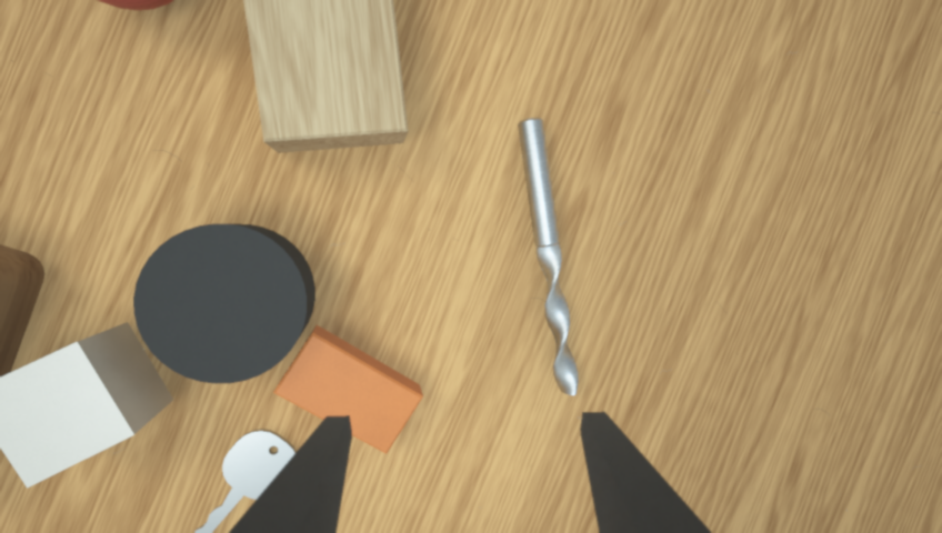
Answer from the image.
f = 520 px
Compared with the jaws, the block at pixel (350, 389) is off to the left.
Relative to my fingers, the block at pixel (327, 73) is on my left.
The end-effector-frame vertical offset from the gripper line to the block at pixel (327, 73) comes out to 4.7 cm up.
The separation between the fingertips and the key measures 16.0 cm.
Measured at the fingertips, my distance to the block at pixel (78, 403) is 15.0 cm.
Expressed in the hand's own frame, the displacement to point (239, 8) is 8.8 cm to the left, 6.7 cm up and 15.8 cm forward.
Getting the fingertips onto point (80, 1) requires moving 14.4 cm to the left, 7.0 cm up and 14.8 cm forward.
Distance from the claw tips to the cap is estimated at 12.3 cm.
